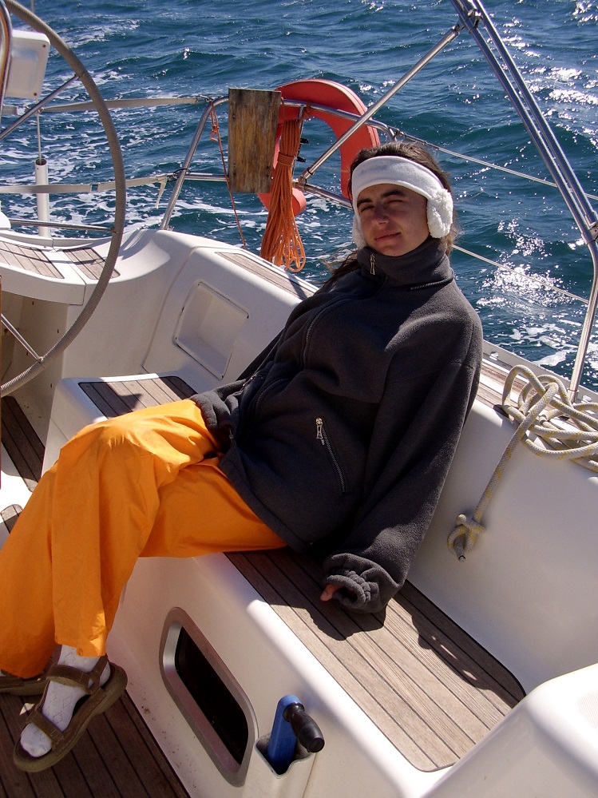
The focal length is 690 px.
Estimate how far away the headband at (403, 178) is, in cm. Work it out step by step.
Edges: (351, 202), (453, 202)
Real span ≈ 21.1 cm
Span in pixels = 453 - 351 = 102 px
Depth = focal length × real span / span in pixels = 690 × 21.1 / 102 = 142.7 cm
